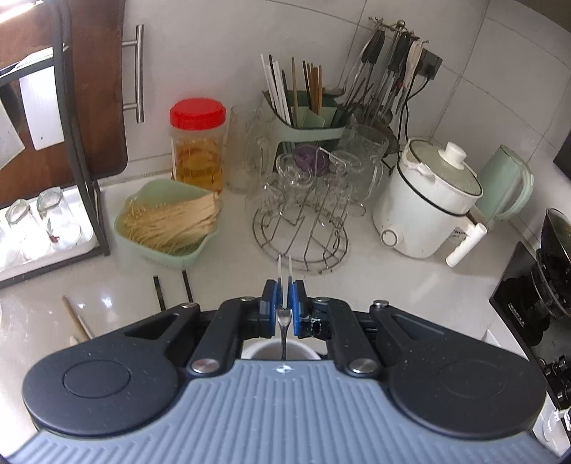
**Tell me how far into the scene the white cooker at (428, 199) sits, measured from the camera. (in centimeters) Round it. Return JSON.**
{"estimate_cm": 41}

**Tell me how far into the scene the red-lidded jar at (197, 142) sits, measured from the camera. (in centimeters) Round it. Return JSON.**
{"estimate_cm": 39}

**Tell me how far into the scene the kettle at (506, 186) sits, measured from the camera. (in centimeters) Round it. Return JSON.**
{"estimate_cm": 55}

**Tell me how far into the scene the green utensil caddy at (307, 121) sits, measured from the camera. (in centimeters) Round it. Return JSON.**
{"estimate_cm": 50}

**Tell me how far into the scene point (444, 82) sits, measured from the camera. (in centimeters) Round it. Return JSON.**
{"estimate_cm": 76}

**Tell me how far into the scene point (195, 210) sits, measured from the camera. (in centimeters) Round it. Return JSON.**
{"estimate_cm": 35}

